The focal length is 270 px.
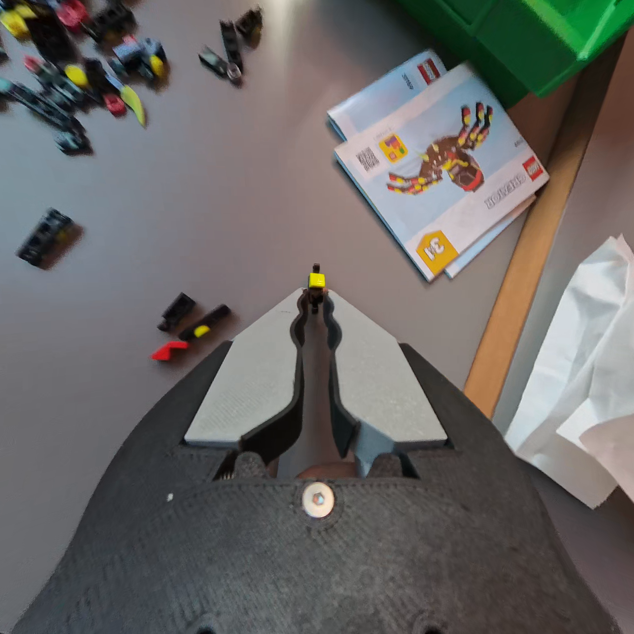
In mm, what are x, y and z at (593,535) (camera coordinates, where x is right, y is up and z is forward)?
(160, -127, 154)

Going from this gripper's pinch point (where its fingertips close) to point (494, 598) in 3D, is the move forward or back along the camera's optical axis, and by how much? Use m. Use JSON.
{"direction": "back", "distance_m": 0.114}

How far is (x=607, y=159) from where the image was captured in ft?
0.61

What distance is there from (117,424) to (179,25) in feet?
0.76

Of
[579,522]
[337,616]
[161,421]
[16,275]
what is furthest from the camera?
[579,522]

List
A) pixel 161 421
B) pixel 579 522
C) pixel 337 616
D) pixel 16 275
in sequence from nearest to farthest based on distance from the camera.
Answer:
pixel 337 616
pixel 161 421
pixel 16 275
pixel 579 522

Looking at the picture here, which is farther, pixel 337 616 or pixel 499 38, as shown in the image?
pixel 499 38

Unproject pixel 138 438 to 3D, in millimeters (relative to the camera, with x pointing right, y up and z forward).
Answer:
(-43, -29, 64)

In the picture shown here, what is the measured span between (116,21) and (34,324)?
170mm

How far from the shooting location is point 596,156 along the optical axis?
185 mm

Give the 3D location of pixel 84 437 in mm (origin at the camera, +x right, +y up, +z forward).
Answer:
(-115, -60, 132)

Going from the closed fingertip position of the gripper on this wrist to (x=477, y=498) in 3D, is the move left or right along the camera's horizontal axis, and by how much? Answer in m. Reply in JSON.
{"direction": "right", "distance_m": 0.033}

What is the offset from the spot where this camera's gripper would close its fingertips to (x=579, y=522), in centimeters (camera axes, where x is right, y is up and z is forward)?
(15.1, -13.2, 0.0)

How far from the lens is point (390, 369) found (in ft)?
0.28

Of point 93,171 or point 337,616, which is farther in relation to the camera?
point 93,171

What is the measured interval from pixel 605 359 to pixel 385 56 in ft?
0.76

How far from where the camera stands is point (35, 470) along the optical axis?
0.414 ft

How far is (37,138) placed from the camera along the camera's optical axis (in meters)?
0.14

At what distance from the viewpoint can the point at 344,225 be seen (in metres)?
0.17

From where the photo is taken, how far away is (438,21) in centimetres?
18.4

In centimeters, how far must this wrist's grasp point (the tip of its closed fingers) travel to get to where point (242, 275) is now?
4.4

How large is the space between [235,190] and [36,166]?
99 mm

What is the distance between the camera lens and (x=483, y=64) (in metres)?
0.19

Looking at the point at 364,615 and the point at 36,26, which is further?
the point at 36,26

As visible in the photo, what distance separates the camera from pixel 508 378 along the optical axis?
0.15 m

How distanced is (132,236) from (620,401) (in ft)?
0.80

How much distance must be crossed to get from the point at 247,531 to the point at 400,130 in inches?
8.80
